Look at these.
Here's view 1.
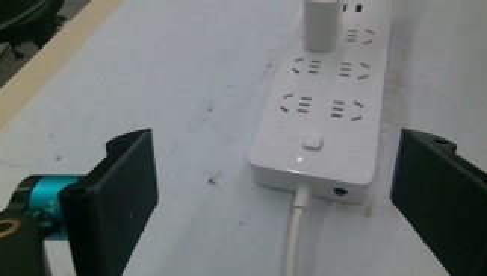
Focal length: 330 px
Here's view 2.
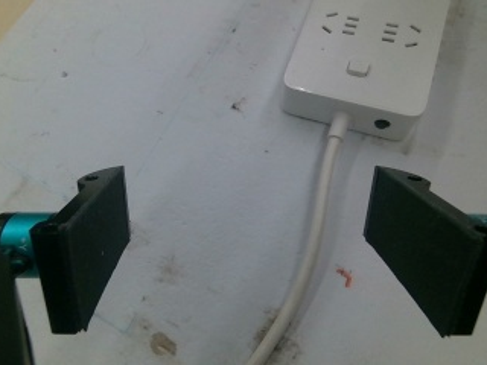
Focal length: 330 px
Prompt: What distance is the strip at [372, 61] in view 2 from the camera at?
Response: Approximately 8.5in.

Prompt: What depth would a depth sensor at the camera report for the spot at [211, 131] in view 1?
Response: 11.5in or so.

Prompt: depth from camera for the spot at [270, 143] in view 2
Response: Approximately 9.1in.

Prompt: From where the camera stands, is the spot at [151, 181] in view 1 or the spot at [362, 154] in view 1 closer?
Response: That's the spot at [151, 181] in view 1.

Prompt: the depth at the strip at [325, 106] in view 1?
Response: Roughly 9.9in.

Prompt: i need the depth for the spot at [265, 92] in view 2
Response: It's roughly 9.8in from the lens.

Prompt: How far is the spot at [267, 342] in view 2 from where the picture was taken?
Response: 7.0in or so.

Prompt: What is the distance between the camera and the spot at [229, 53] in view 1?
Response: Approximately 13.9in.

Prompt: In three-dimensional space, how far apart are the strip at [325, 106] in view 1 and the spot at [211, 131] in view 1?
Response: Approximately 4.0in.

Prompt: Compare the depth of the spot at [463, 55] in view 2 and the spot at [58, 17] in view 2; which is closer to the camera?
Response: The spot at [463, 55] in view 2 is nearer.

